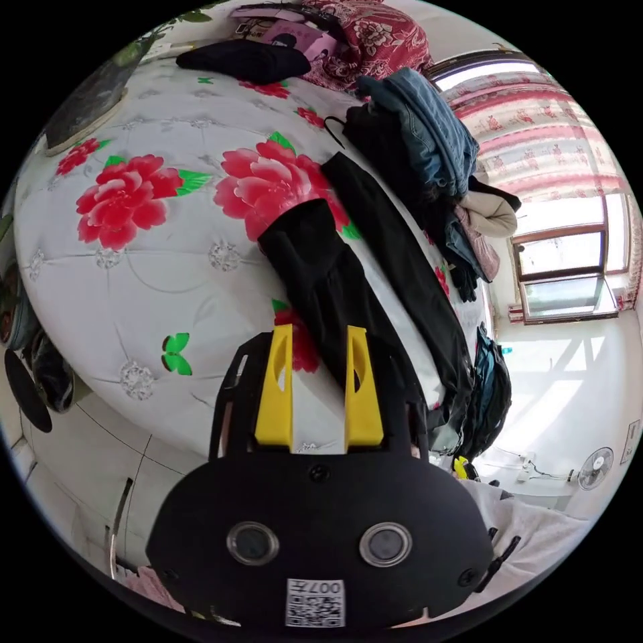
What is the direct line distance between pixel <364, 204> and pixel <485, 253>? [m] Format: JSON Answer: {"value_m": 0.483}
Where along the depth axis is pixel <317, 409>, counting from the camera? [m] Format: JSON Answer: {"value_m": 0.187}
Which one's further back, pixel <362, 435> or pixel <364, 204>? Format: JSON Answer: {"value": "pixel <364, 204>"}
